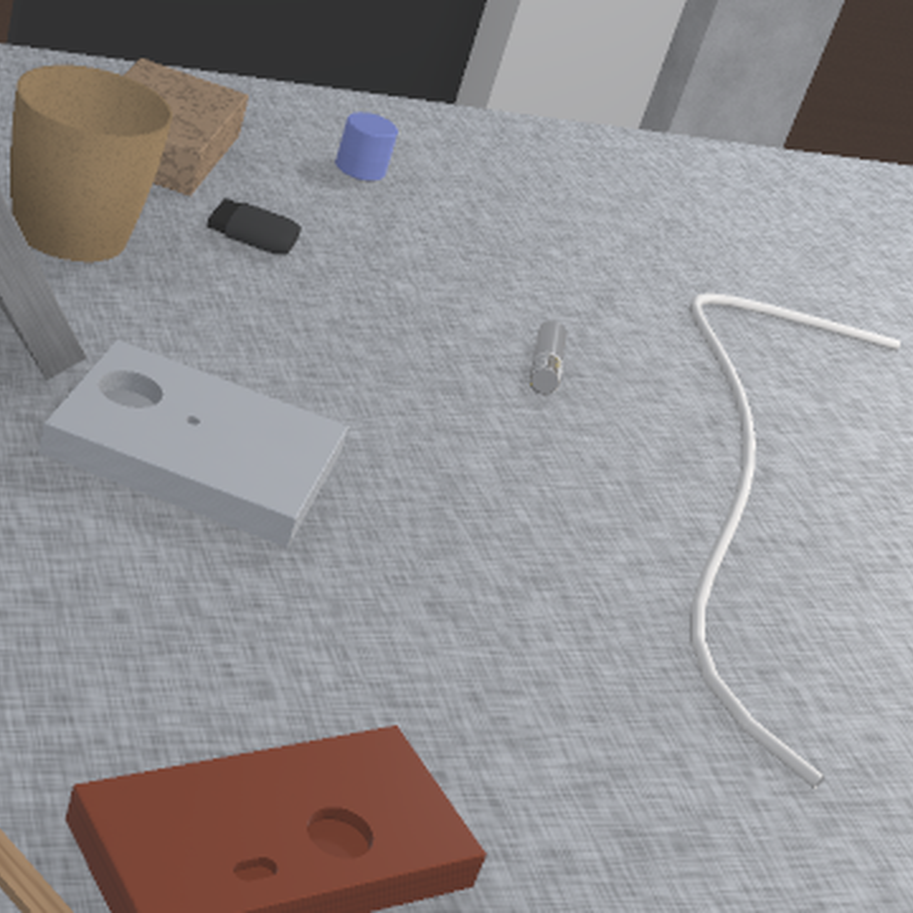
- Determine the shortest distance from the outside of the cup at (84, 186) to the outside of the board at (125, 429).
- ~8.6 cm
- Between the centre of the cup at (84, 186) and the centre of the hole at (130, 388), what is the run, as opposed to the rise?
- ~15.6 cm
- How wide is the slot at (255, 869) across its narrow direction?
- ~0.8 cm
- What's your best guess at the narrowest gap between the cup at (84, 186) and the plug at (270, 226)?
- ~4.2 cm
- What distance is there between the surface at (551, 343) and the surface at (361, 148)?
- ~19.0 cm
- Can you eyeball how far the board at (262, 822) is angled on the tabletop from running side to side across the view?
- ~31°
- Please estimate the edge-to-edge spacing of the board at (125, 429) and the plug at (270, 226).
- ~14.7 cm
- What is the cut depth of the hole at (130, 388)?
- ~1.0 cm
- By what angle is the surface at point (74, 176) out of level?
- ~85°
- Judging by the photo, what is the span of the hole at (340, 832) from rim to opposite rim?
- ~2.2 cm
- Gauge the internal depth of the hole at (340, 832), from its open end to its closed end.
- ~0.6 cm
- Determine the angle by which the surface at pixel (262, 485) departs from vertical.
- ~90°
